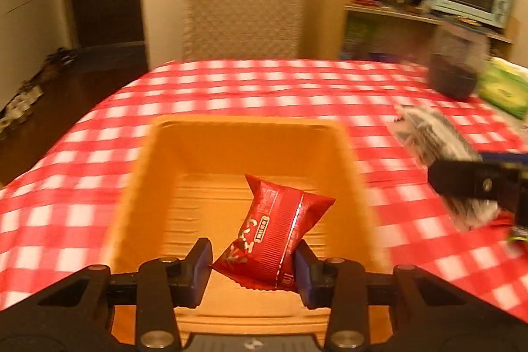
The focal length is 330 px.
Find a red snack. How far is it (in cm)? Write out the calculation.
Location: (281, 214)
Edges: (253, 288), (290, 187)
Size in the image = sqrt((290 - 253)^2 + (288 - 187)^2) = 108 px
Physical size: about 5.0 cm
Depth = focal length * physical size / size in the image = 330 * 5.0 / 108 = 15.3 cm
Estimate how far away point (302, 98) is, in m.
0.521
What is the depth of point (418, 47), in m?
1.317
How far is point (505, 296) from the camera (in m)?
0.244
